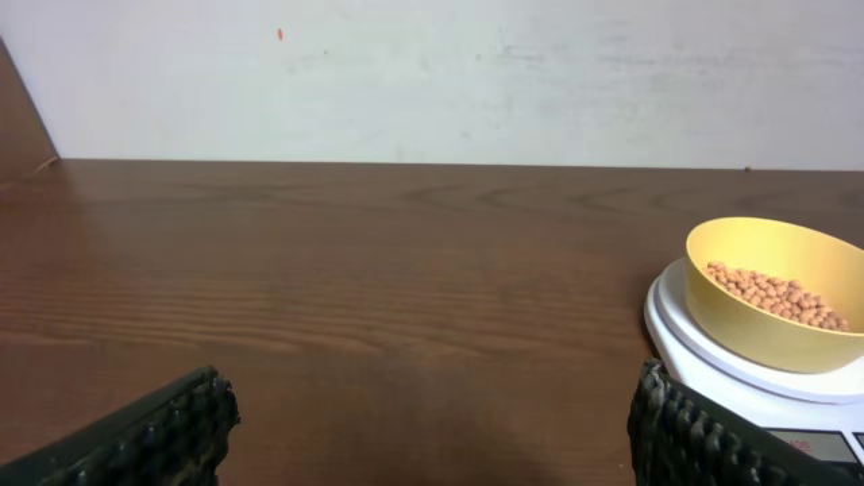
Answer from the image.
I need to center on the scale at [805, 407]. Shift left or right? Right.
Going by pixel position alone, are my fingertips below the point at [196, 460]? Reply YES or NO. NO.
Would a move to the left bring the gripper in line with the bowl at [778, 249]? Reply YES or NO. NO.
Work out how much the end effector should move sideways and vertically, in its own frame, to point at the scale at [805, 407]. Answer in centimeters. 21.8 cm right / 12.6 cm down.
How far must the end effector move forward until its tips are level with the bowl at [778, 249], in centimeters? 21.0 cm.
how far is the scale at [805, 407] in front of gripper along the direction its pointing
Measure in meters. 0.117 m.
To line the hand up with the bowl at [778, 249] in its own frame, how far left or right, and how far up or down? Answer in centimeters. 24.8 cm right / 7.0 cm down.
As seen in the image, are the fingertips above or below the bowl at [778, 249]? Below.
